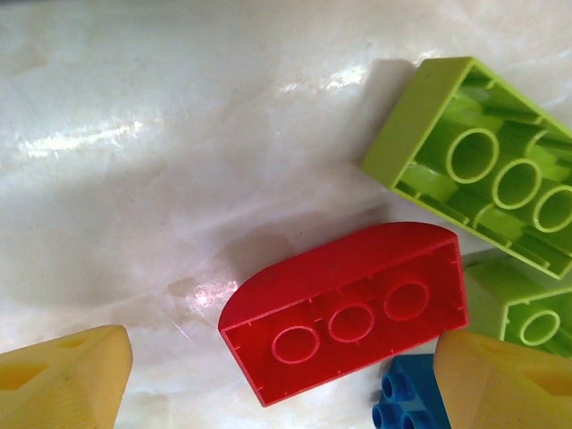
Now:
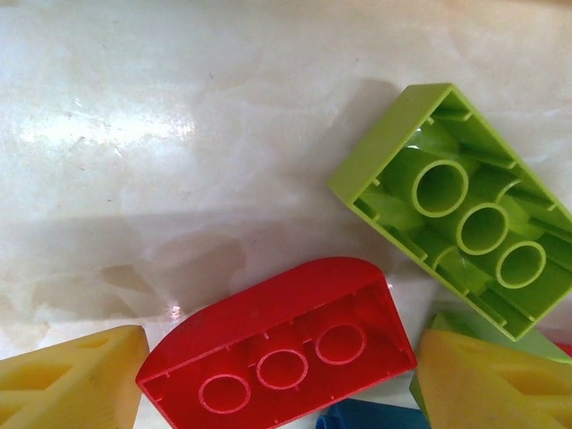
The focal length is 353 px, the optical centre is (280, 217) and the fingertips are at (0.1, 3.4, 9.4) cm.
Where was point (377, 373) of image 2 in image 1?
[434, 329]
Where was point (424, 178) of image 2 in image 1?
[456, 149]
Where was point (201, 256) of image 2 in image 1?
[253, 254]
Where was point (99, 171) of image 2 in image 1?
[148, 200]
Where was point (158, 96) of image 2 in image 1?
[187, 119]
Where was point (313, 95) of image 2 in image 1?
[332, 87]
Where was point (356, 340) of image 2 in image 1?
[420, 298]
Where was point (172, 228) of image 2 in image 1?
[222, 237]
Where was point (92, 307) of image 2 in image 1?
[165, 319]
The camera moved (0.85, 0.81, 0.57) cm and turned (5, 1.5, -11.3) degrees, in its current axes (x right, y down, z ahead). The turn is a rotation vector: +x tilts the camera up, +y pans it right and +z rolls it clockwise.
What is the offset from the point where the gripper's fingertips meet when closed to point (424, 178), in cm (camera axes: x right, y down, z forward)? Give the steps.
In image 1: (456, 149)
Lens distortion: small
Without the rotation = (456, 149) rotated by (-5, -1.5, 11.3) degrees = (450, 215)
Parallax in y = 215 - 178 = 37 px
Pixels from centre = 215 - 217 = -2 px
Depth = (focal length * move down - pixels from centre * move ahead) / parallax = (353 * 0.81 - (-2) * 0.57) / 37 = (285.93 - (-1.14)) / 37 = 287.07 / 37 = 7.8 cm
Right of the camera = (x - centre x) * depth / focal length = (424 - 280) * 7.8 / 353 = 3.2 cm
Down from the camera = (y - centre y) * depth / focal length = (178 - 217) * 7.8 / 353 = -0.9 cm
Offset = (right, down, depth) - fingertips = (3.2, -0.9, 7.8) - (0.1, 3.4, 9.4) = (3.1, -4.3, -1.6) cm
Would closing now pinch that exact spot? no
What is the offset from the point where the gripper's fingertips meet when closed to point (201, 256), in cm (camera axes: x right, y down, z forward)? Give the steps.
In image 1: (253, 254)
Lens distortion: small
Without the rotation = (253, 254) rotated by (-5, -1.5, 11.3) degrees = (233, 278)
Parallax in x = 233 - 201 = 32 px
Pixels from centre = 233 - 280 = -47 px
Depth = (focal length * move right - pixels from centre * move ahead) / parallax = (353 * 0.85 - (-47) * 0.57) / 32 = (300.05 - (-26.79)) / 32 = 326.84 / 32 = 10.2 cm
Right of the camera = (x - centre x) * depth / focal length = (201 - 280) * 10.2 / 353 = -2.3 cm
Down from the camera = (y - centre y) * depth / focal length = (256 - 217) * 10.2 / 353 = 1.1 cm
Offset = (right, down, depth) - fingertips = (-2.3, 1.1, 10.2) - (0.1, 3.4, 9.4) = (-2.4, -2.3, 0.8) cm
Would closing now pinch that exact spot? no
